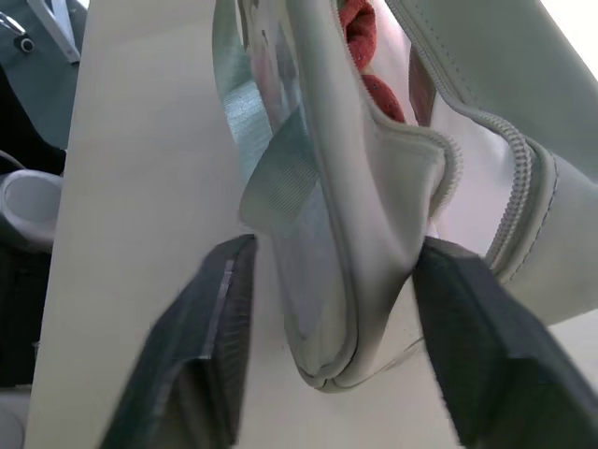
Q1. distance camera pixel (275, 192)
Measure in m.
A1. about 0.150 m

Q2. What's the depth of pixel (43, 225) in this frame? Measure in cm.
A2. about 41.8 cm

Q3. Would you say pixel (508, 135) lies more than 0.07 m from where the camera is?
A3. yes

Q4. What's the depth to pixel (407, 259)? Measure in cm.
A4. about 8.2 cm

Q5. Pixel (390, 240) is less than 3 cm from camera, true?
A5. no

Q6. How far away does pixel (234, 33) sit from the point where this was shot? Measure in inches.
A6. about 8.5 in

